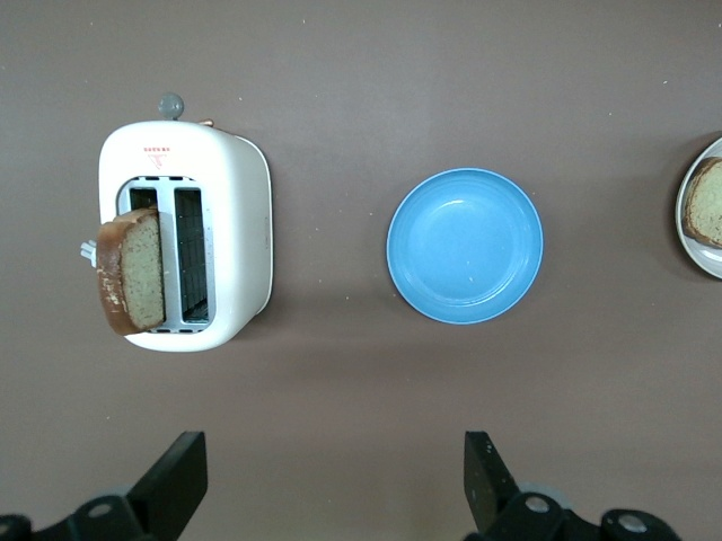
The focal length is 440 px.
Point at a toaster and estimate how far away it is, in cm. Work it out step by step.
Pixel: (204, 175)
Opposite edges: (182, 122), (190, 350)
Apparent size = sqrt((190 - 182)^2 + (350 - 122)^2) = 228 px
Real size ≈ 21.6 cm
Depth = focal length * real size / apparent size = 440 * 21.6 / 228 = 41.7 cm
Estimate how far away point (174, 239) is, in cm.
41.3
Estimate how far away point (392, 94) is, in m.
0.541
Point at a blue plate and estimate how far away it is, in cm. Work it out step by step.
Pixel: (465, 245)
Opposite edges: (464, 168), (464, 324)
Apparent size = 324 - 168 = 156 px
Real size ≈ 19.9 cm
Depth = focal length * real size / apparent size = 440 * 19.9 / 156 = 56.1 cm
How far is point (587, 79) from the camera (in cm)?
53.9
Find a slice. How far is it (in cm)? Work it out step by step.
Pixel: (129, 241)
Opposite edges: (125, 213), (134, 332)
Apparent size = sqrt((134 - 125)^2 + (332 - 213)^2) = 119 px
Real size ≈ 10.2 cm
Depth = focal length * real size / apparent size = 440 * 10.2 / 119 = 37.7 cm
